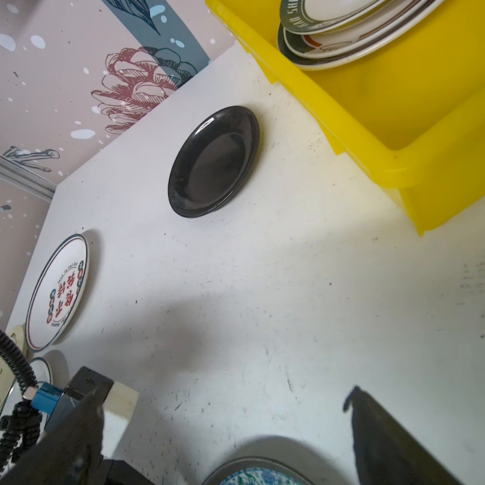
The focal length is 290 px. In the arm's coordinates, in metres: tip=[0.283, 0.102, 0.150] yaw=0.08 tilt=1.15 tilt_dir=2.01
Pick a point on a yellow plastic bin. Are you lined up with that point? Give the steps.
Yellow plastic bin: pixel (484, 94)
Spot straight below the gripper: (358, 418)
Offset right in the image ≈ 0.105 m
Offset up in the image ≈ 0.100 m
Image right, in the arm's axes = (cos(yaw), sin(yaw)) = (cos(0.08), sin(0.08)) = (0.997, 0.080)
Image up, in the arm's axes = (-sin(yaw), cos(yaw)) = (-0.080, 0.997)
Move = offset right × image right + offset up × image up = 0.105 × (0.997, 0.080) + 0.100 × (-0.080, 0.997) = (0.097, 0.108) m
Goal = tip + move = (0.283, 0.102) + (0.097, 0.108) = (0.380, 0.210) m
Distance to move = √(0.097² + 0.108²) = 0.145 m
Lined up (within 0.02 m)? 0.145 ≥ 0.02, so no
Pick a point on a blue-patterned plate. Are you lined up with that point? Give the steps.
Blue-patterned plate: pixel (250, 480)
Spot straight below the gripper: (358, 418)
Offset right in the image ≈ -0.081 m
Offset up in the image ≈ -0.033 m
Image right, in the arm's axes = (cos(yaw), sin(yaw)) = (cos(0.08), sin(0.08)) = (0.997, 0.080)
Image up, in the arm's axes = (-sin(yaw), cos(yaw)) = (-0.080, 0.997)
Move = offset right × image right + offset up × image up = -0.081 × (0.997, 0.080) + (-0.033) × (-0.080, 0.997) = (-0.078, -0.039) m
Goal = tip + move = (0.283, 0.102) + (-0.078, -0.039) = (0.205, 0.063) m
Distance to move = √((-0.078)² + (-0.039)²) = 0.087 m
Lined up (within 0.02 m)? 0.087 ≥ 0.02, so no
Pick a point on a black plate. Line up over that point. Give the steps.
Black plate: pixel (219, 151)
Spot straight below the gripper: (358, 418)
Offset right in the image ≈ -0.104 m
Offset up in the image ≈ 0.288 m
Image right, in the arm's axes = (cos(yaw), sin(yaw)) = (cos(0.08), sin(0.08)) = (0.997, 0.080)
Image up, in the arm's axes = (-sin(yaw), cos(yaw)) = (-0.080, 0.997)
Move = offset right × image right + offset up × image up = -0.104 × (0.997, 0.080) + 0.288 × (-0.080, 0.997) = (-0.127, 0.279) m
Goal = tip + move = (0.283, 0.102) + (-0.127, 0.279) = (0.156, 0.381) m
Distance to move = √((-0.127)² + 0.279²) = 0.307 m
Lined up before the move (within 0.02 m)? 0.307 ≥ 0.02, so no
